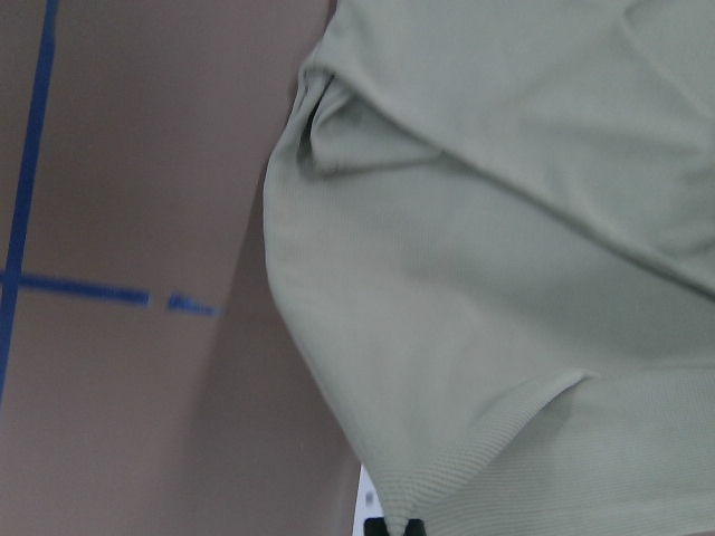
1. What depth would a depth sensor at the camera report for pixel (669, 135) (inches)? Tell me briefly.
From the lens, pixel (669, 135) is about 16.7 inches away.
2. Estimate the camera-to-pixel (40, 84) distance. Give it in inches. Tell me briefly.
The distance between the lens and pixel (40, 84) is 13.9 inches.
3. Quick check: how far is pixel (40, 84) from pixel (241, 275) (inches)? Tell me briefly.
The estimated distance from pixel (241, 275) to pixel (40, 84) is 7.4 inches.
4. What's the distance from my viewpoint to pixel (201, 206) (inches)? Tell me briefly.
The z-distance from the camera to pixel (201, 206) is 14.8 inches.
